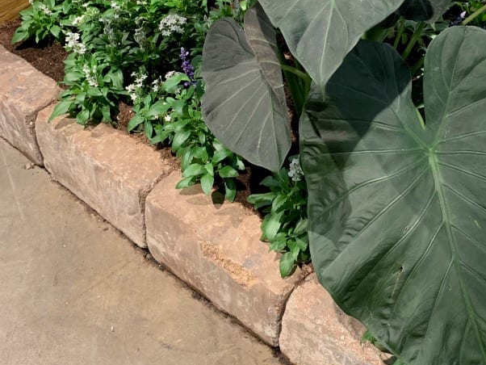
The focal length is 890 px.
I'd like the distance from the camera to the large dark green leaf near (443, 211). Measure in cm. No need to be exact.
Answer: 110
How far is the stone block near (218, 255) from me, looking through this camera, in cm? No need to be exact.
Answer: 139
